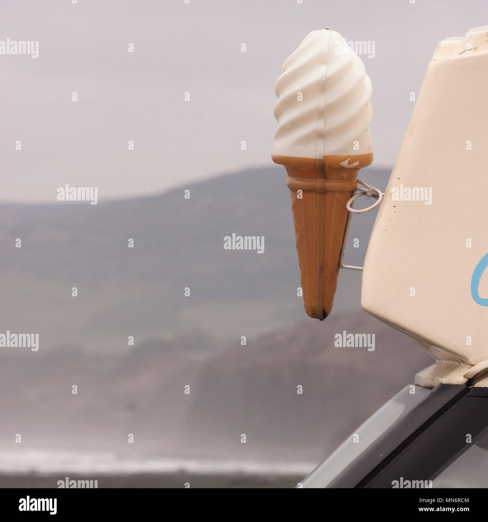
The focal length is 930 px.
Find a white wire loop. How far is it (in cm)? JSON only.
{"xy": [368, 195], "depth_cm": 242.7}
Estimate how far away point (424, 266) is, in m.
2.17
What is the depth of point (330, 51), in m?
2.35
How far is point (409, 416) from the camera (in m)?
2.20
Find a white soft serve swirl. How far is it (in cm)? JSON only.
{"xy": [323, 100], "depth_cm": 232.5}
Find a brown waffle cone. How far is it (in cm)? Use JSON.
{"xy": [320, 221], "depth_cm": 242.7}
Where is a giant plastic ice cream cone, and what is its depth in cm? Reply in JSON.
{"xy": [321, 154], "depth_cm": 233.7}
